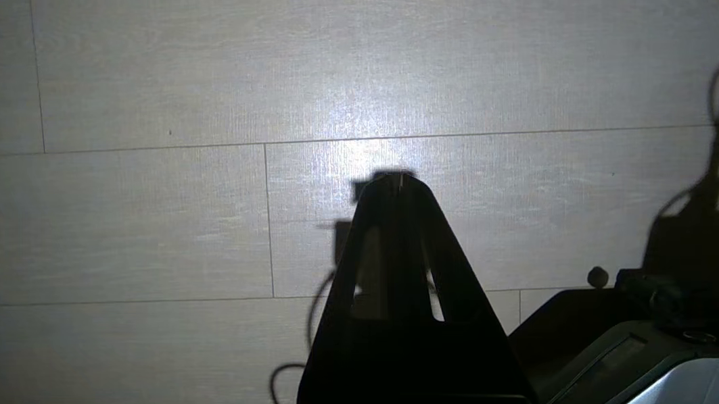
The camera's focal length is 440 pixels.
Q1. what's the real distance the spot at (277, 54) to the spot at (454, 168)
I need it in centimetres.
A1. Approx. 25.7 centimetres

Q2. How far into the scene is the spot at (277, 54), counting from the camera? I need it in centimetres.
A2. Approx. 53.5 centimetres

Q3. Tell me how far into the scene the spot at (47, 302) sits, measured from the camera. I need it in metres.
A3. Approx. 0.565 metres

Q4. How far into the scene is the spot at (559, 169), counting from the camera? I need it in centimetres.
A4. Approx. 53.8 centimetres

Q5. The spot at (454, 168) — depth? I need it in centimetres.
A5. Approx. 54.1 centimetres

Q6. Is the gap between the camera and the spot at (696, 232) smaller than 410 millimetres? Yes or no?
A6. No

